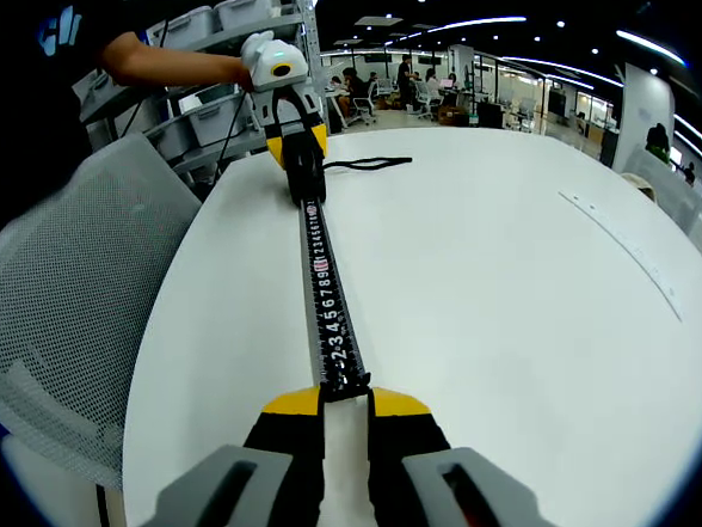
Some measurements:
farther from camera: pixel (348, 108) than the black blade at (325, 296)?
Yes
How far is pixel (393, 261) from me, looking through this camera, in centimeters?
Pixel (393, 261) sits about 21.2 centimeters away.
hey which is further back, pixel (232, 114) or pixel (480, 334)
My answer is pixel (232, 114).
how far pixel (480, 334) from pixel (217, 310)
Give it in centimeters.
It comes to 20.2 centimeters.
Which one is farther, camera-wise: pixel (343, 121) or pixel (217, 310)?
Probably pixel (343, 121).
